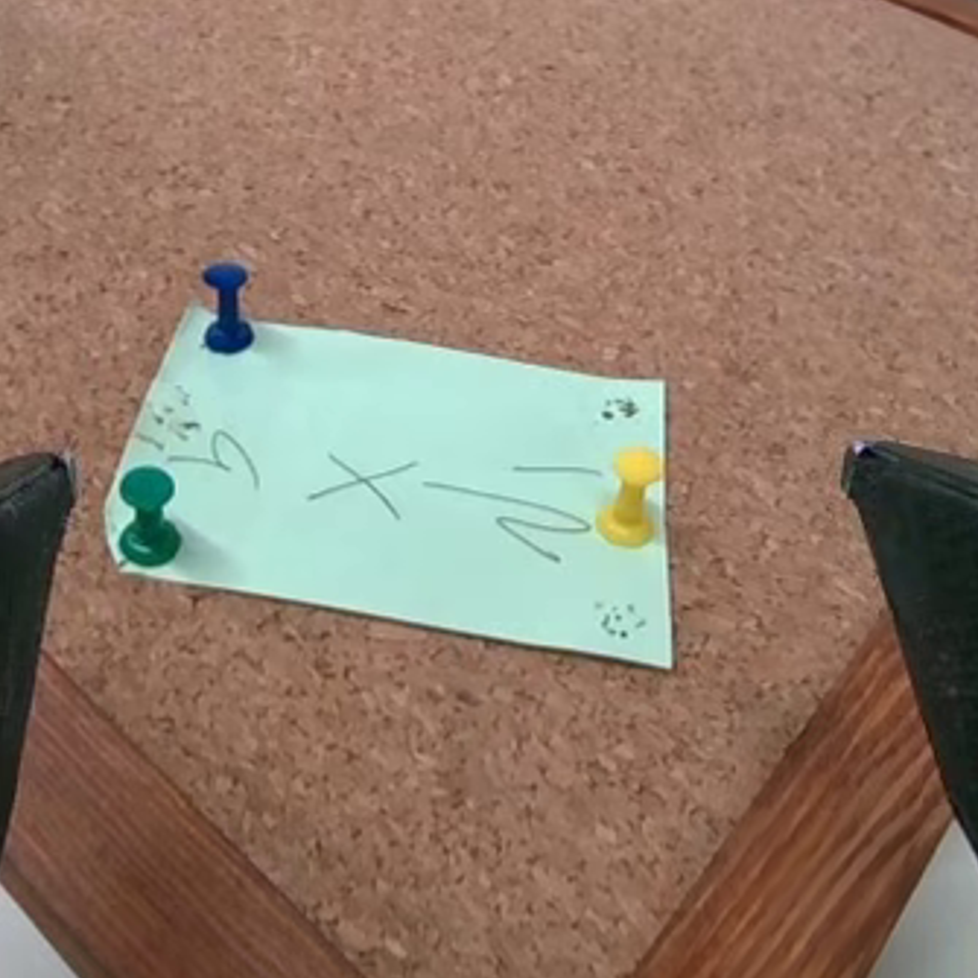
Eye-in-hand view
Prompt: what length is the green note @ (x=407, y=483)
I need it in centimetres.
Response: approx. 7.6 centimetres

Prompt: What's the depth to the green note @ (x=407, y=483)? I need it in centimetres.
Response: approx. 16.1 centimetres

